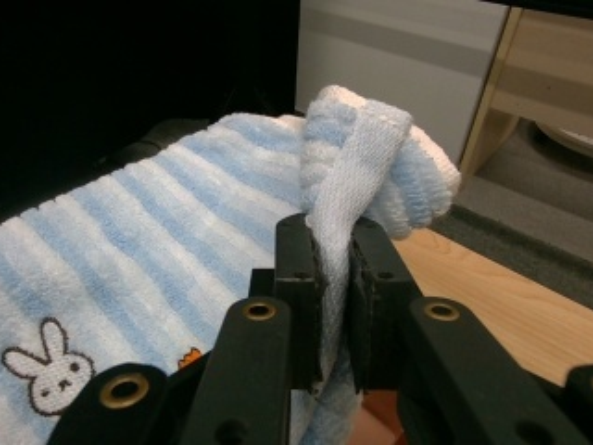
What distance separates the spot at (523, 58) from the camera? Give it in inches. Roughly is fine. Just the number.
44
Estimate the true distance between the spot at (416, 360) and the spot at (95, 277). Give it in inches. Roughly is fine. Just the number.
4
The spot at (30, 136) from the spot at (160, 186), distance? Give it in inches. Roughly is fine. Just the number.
51
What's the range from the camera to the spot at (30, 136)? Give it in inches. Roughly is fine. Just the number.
47
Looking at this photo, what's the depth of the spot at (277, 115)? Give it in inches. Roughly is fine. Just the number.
54
